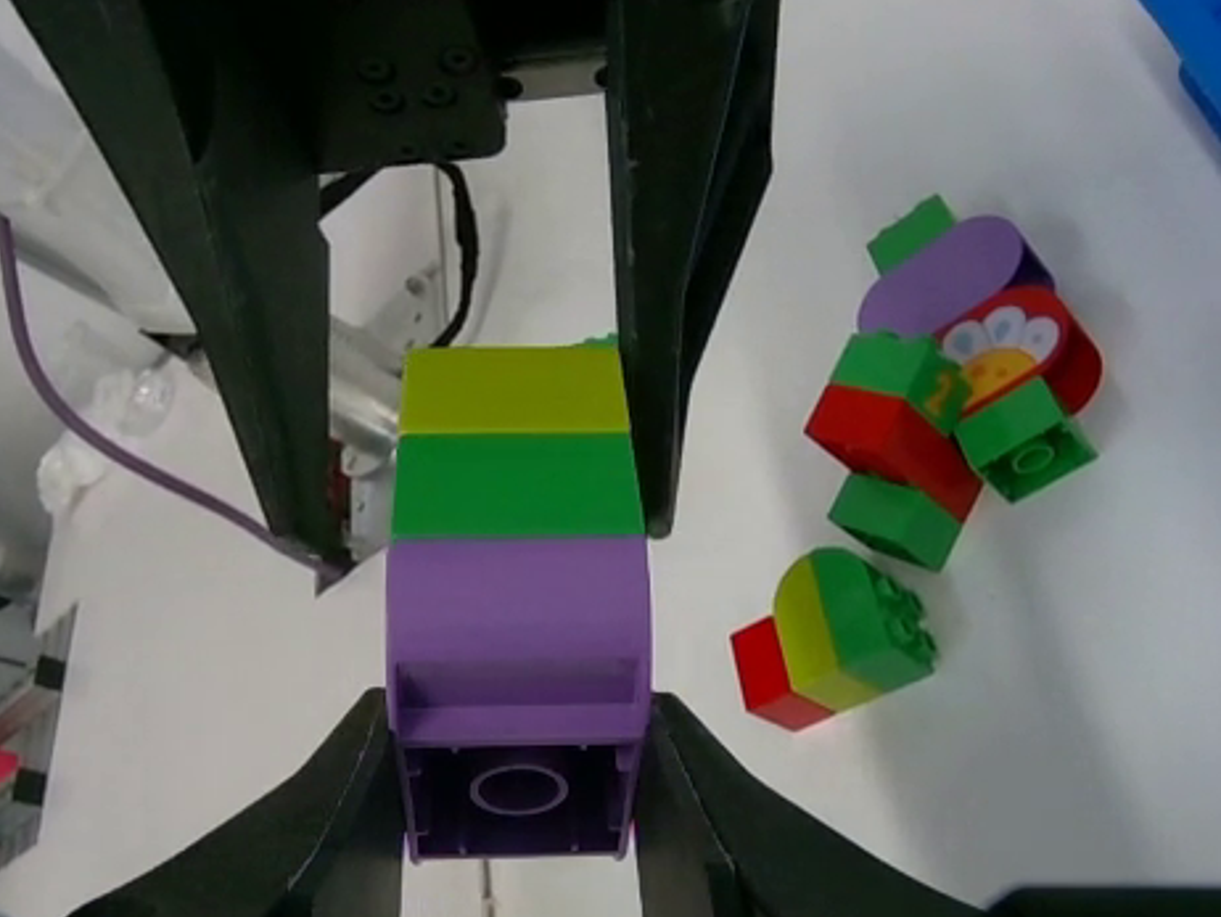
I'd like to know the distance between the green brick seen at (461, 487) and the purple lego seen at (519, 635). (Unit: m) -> 0.023 m
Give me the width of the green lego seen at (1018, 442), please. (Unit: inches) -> 1.2 in
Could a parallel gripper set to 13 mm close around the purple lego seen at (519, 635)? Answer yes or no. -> no
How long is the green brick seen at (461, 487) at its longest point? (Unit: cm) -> 3.1 cm
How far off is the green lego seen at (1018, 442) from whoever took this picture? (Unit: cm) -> 32.9 cm
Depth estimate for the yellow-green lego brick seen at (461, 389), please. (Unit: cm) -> 14.6 cm
